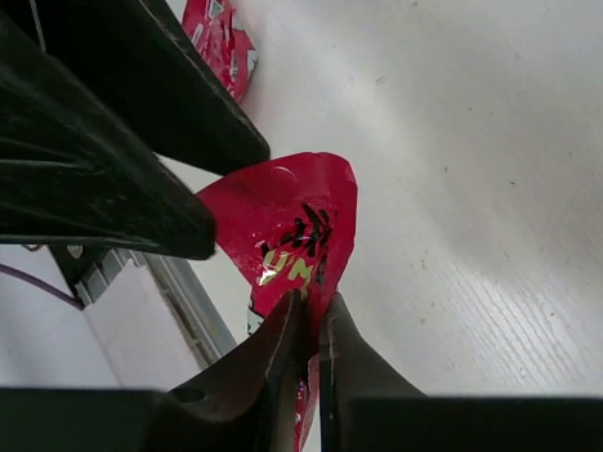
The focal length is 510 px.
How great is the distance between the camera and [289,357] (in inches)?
3.77

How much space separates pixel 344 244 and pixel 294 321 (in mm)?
26

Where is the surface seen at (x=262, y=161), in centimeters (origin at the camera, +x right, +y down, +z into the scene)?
(-1.2, -2.0, 16.0)

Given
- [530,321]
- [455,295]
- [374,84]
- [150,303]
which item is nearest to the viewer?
[530,321]

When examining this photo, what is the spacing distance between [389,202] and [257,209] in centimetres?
15.2

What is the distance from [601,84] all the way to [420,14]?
104 mm

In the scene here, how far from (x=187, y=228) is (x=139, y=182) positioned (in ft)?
0.05

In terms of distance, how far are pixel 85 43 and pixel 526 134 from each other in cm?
20.5

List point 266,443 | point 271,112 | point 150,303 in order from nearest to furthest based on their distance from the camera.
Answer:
1. point 266,443
2. point 271,112
3. point 150,303

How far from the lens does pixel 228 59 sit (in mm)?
328

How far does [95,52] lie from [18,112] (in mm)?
47

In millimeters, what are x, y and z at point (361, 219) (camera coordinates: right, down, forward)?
(37, -4, 310)

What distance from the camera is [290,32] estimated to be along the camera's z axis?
0.33 meters

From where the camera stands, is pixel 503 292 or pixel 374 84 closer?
pixel 503 292

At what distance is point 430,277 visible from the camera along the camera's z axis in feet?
0.94

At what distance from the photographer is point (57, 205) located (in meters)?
0.13

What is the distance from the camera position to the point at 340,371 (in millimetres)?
85

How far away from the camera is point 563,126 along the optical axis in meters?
0.24

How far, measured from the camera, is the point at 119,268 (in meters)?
0.45

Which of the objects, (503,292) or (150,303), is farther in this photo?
(150,303)

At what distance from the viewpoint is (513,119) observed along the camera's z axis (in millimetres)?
257

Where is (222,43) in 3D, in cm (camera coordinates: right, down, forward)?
(-5.1, -11.9, 33.7)
